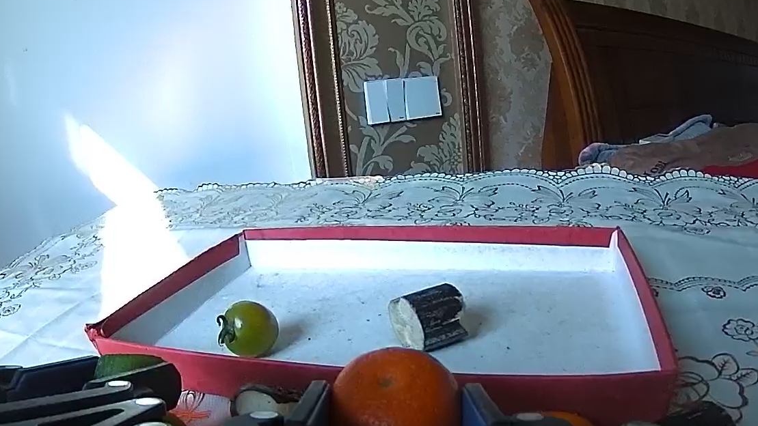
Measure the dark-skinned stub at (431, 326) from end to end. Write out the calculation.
Actual span ≈ 3.5 cm
Edges: (421, 290), (439, 350)
Span in the image = √((439 − 421)² + (350 − 290)²) = 63 px
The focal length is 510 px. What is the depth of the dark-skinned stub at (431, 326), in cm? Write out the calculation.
Distance = focal length × actual span ÷ span in the image = 510 × 3.5 ÷ 63 = 28.3 cm
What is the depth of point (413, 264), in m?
0.399
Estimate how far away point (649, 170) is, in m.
1.004
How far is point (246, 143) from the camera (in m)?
0.951
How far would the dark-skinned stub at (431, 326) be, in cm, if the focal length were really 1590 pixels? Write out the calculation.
Distance = focal length × actual span ÷ span in the image = 1590 × 3.5 ÷ 63 = 88.3 cm
